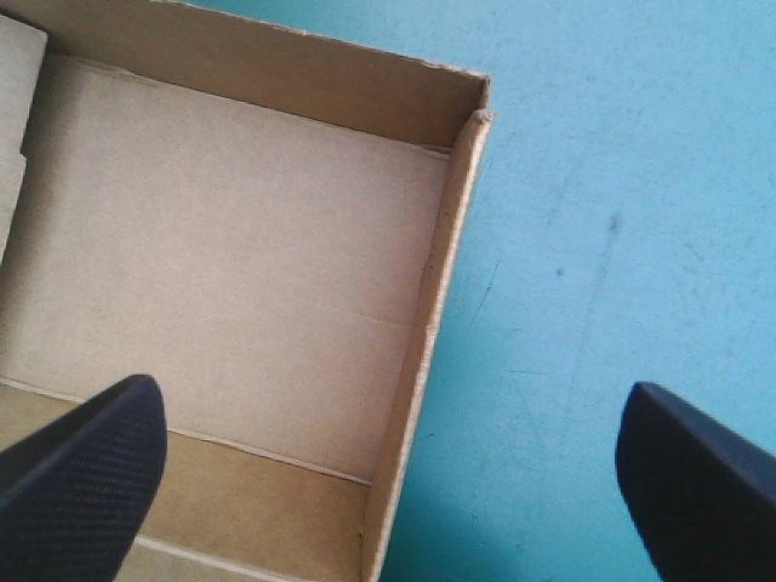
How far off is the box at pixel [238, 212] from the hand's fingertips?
22.0 centimetres
